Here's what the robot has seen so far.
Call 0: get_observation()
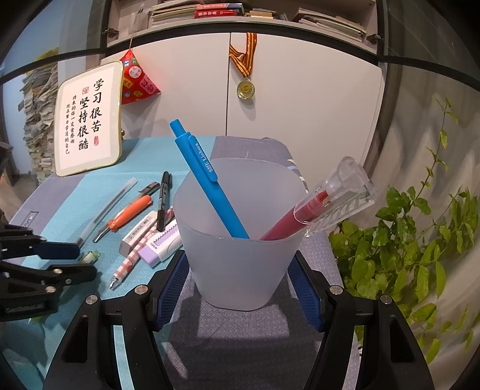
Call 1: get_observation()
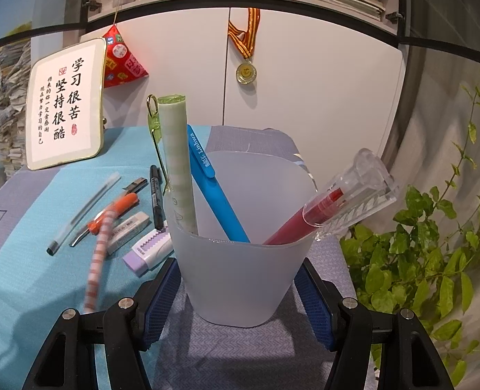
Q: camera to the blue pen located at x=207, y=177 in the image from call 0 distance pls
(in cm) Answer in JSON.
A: {"result_cm": 10.3}
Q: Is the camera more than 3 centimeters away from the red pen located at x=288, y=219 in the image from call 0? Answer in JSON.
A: {"result": true}
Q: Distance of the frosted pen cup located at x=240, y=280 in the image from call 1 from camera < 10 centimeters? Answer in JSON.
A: {"result": true}
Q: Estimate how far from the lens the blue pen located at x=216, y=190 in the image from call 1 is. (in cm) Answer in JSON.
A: {"result_cm": 10.7}
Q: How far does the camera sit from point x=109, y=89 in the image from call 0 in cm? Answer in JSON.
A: {"result_cm": 25.7}
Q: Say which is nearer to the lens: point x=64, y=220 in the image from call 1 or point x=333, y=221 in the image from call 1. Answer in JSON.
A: {"result": "point x=333, y=221 in the image from call 1"}
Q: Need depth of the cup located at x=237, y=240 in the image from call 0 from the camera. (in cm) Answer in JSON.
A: {"result_cm": 7.3}
